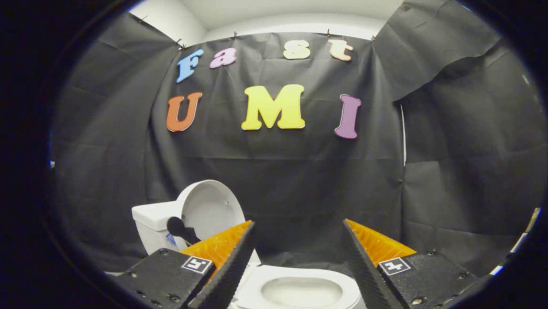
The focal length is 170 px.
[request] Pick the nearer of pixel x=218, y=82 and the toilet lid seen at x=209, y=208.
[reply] The toilet lid seen at x=209, y=208
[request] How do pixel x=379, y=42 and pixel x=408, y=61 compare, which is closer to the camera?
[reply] Pixel x=408, y=61
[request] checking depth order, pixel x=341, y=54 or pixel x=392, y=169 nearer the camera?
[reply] Pixel x=392, y=169
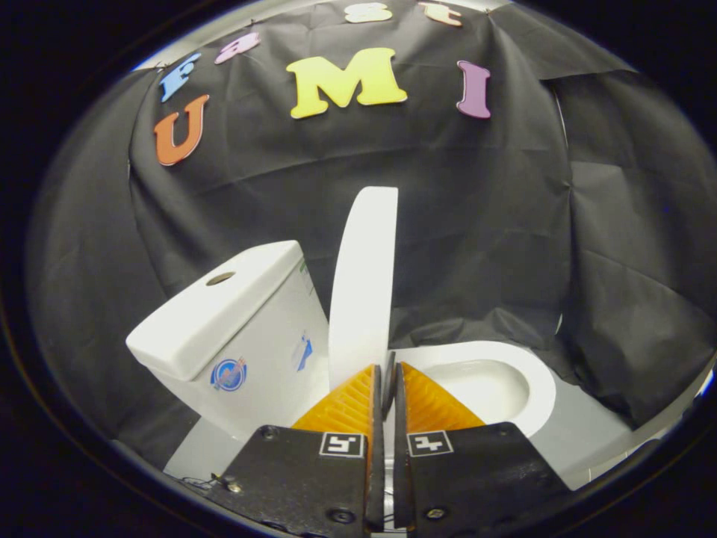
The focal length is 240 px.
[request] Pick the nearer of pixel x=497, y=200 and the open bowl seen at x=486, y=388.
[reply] The open bowl seen at x=486, y=388
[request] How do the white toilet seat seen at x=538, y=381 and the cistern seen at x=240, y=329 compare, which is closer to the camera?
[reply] The cistern
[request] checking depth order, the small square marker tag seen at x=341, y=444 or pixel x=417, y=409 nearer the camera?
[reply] The small square marker tag seen at x=341, y=444
